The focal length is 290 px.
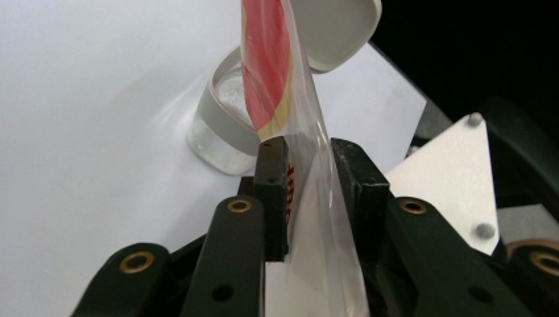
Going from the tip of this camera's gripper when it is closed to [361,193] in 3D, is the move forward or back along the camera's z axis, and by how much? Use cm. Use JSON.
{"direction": "back", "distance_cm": 3.5}

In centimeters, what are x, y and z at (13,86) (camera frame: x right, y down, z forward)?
(-21.9, -5.9, 23.5)

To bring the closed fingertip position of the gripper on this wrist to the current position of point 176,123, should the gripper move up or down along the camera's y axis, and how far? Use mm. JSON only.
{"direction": "up", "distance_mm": 37}

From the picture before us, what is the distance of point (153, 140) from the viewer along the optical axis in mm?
268

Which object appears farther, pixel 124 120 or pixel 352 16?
pixel 124 120

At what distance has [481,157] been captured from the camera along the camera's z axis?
4.88 inches

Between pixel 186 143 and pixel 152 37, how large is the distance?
122 millimetres

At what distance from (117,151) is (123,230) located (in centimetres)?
7.0

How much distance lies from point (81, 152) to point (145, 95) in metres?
0.08

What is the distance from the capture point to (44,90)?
243 millimetres

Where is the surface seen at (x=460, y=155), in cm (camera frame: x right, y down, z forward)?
(8.0, -0.2, 12.6)

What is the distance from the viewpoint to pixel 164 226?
250 millimetres

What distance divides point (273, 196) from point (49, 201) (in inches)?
9.01

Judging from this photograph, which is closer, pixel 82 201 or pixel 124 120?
pixel 82 201

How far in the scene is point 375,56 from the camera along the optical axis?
439 mm

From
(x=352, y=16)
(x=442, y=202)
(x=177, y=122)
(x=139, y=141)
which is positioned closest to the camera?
(x=442, y=202)

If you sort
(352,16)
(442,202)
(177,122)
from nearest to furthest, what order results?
(442,202) < (352,16) < (177,122)

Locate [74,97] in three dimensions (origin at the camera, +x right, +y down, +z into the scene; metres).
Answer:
(-0.182, -0.054, 0.251)

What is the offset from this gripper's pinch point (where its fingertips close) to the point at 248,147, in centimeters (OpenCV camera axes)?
(-3.3, -1.0, 10.6)

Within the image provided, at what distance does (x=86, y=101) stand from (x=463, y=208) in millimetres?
293

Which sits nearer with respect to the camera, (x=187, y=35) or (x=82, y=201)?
(x=82, y=201)

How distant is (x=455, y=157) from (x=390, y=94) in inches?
13.02

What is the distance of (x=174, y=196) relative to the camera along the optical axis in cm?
26.1

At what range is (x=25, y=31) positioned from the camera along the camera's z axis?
25.1cm

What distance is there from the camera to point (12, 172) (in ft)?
0.71

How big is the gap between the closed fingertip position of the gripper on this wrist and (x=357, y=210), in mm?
38

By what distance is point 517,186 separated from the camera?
41.0cm
